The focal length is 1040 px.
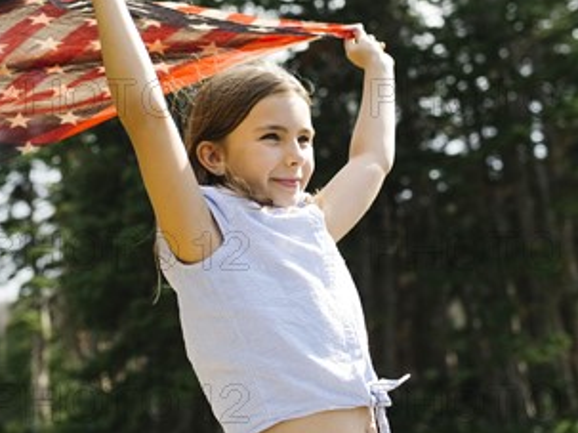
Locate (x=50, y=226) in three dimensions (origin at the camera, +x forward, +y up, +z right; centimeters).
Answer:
(1960, -19, -454)

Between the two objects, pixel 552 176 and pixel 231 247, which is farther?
pixel 552 176

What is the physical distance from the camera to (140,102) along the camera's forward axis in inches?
91.6

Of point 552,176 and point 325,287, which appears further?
point 552,176

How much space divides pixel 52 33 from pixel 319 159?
15086mm

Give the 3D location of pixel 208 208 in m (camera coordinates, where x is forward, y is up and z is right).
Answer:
(2.51, 0.02, -0.19)

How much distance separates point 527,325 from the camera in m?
20.6

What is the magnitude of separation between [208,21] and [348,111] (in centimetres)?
1586

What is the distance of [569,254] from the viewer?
762 inches

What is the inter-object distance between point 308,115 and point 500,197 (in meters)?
18.2

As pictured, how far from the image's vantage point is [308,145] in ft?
9.03

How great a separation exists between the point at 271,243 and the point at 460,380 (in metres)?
18.3

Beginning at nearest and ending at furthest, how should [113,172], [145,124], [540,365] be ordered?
[145,124], [113,172], [540,365]

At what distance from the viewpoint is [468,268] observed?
65.2 feet

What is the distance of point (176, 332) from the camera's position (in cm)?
1729

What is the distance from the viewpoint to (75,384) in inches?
753

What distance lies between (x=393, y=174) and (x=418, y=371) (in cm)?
453

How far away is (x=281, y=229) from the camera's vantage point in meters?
2.61

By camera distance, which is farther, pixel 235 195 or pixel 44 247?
pixel 44 247

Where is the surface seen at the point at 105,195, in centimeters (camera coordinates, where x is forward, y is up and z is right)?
(1728, 34, -306)

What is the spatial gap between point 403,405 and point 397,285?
3.16 metres

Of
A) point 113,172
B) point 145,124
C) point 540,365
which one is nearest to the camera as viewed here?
point 145,124

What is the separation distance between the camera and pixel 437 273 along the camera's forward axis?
64.9 ft
